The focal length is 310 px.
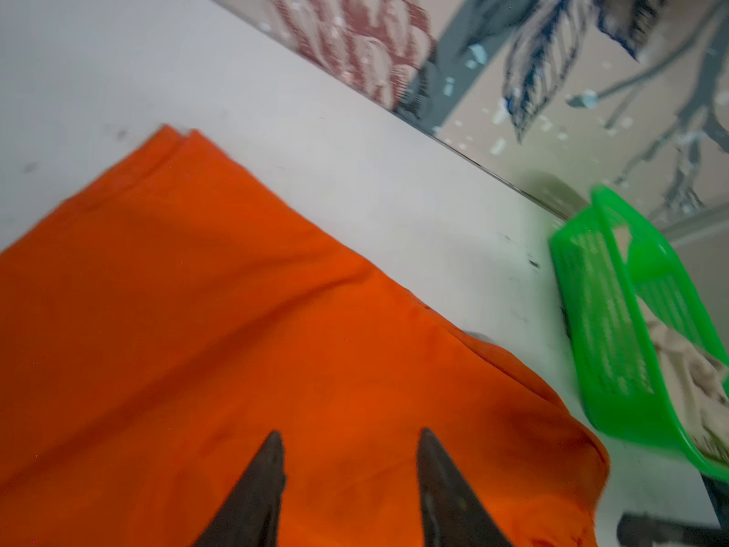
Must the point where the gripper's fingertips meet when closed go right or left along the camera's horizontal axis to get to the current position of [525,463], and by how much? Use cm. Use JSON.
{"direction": "right", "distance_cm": 15.0}

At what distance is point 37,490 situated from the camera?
14.3 cm

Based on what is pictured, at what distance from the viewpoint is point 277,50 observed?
14.23 inches

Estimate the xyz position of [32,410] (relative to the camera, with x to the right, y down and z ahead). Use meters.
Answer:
(-0.172, 0.066, 0.150)

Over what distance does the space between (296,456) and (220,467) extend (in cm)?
4.8

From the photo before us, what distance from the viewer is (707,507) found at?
49.9 centimetres

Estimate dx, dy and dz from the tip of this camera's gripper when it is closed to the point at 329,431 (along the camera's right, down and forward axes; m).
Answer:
(-0.020, 0.059, 0.130)

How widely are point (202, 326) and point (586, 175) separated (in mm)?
694

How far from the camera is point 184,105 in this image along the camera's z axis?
26.6cm

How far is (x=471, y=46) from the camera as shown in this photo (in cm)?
42.0

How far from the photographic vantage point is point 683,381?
41.2 centimetres

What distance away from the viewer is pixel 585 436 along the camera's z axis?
30.3 cm

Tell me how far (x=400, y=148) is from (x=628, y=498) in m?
0.502

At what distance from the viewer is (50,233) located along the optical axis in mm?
180

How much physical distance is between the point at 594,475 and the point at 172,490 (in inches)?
13.86

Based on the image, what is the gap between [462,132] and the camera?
522 mm

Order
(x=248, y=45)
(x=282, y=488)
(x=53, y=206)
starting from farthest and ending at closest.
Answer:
(x=248, y=45)
(x=53, y=206)
(x=282, y=488)

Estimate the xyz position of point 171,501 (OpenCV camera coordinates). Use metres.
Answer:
(-0.107, 0.118, 0.167)

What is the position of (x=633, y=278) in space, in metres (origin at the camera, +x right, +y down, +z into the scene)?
(0.509, 0.009, 0.611)

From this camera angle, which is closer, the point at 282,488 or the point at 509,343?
the point at 282,488

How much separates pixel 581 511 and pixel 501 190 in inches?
16.44

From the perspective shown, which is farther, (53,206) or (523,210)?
(523,210)

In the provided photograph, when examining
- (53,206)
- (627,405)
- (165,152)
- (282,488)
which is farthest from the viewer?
(627,405)

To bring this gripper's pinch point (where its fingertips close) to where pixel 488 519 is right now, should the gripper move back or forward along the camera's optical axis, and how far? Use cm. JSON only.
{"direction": "back", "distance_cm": 3.0}

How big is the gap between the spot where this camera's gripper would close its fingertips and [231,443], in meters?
0.134

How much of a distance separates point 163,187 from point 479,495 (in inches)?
13.47
